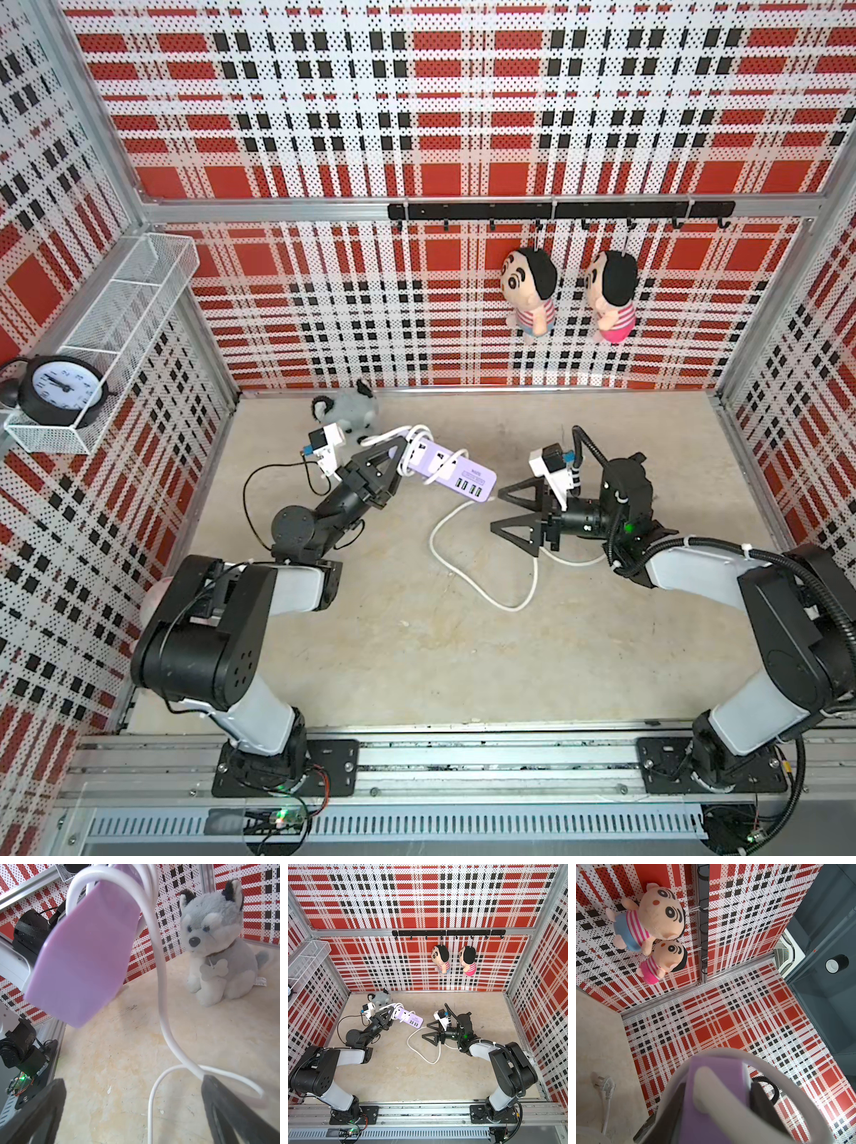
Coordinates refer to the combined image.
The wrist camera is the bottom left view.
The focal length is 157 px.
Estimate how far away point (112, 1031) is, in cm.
47.0
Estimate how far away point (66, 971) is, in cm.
6.3
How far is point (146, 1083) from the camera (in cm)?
30.7
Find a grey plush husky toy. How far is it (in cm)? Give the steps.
Location: (219, 944)
Edges: (212, 892), (233, 998)
Span in the image = √((233 - 212)² + (998 - 892)²) = 108 px
Physical span ≈ 21.7 cm
Depth = focal length × physical span / span in the image = 157 × 21.7 / 108 = 31.5 cm
